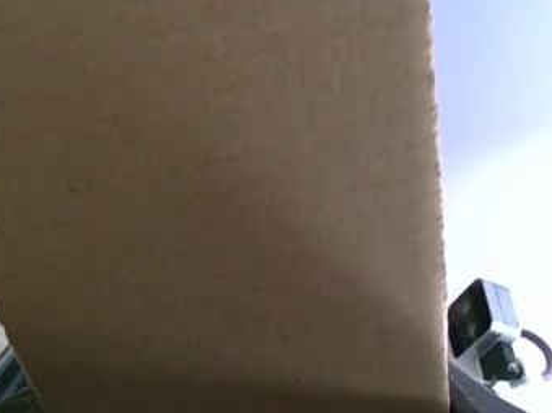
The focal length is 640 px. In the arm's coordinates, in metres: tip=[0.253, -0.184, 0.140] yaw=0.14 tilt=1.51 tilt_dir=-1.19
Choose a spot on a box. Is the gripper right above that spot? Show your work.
Box: pixel (148, 69)
Going straight down, the gripper lands: left of the image
Error right in the image ~ 0.074 m
Error up in the image ~ 0.038 m
Image right, in the arm's axes = (cos(yaw), sin(yaw)) = (cos(0.14), sin(0.14)) = (0.990, 0.140)
Image up, in the arm's axes = (-sin(yaw), cos(yaw)) = (-0.140, 0.990)
Move = error right * image right + error up * image up = 0.074 * (0.990, 0.140) + 0.038 * (-0.140, 0.990) = (0.068, 0.048) m
New position = tip + move = (0.253, -0.184) + (0.068, 0.048) = (0.321, -0.136) m
Distance to move = sqrt(0.068**2 + 0.048**2) = 0.083 m
Lined up (within 0.02 m)? 0.083 >= 0.02, so no
